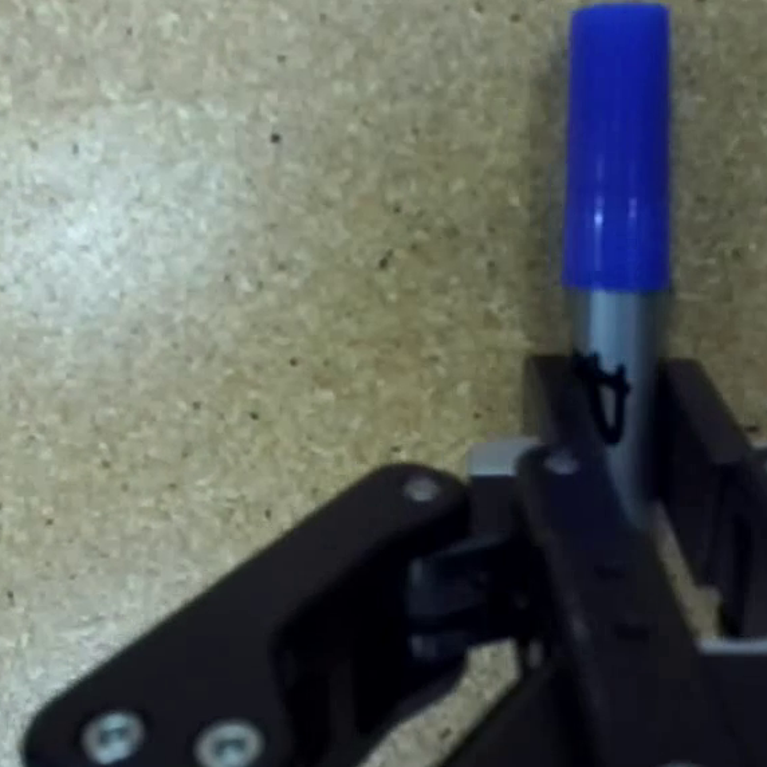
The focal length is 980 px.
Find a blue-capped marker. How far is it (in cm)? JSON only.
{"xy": [620, 32], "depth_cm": 14.5}
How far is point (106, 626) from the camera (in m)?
0.163
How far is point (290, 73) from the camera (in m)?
0.154
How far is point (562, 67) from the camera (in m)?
0.155
